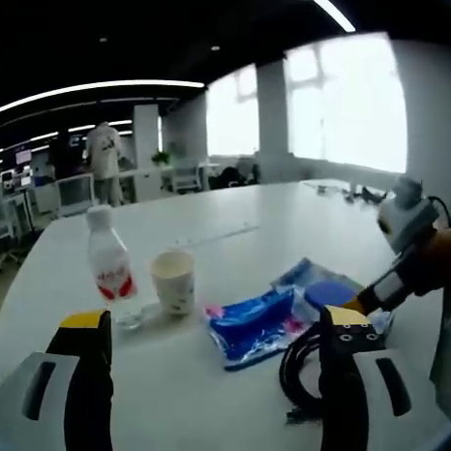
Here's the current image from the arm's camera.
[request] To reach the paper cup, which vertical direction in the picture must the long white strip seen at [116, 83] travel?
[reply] down
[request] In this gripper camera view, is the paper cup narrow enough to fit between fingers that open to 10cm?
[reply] yes
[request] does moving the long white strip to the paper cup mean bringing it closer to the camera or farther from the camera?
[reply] closer
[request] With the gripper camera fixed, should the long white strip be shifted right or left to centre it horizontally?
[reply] right
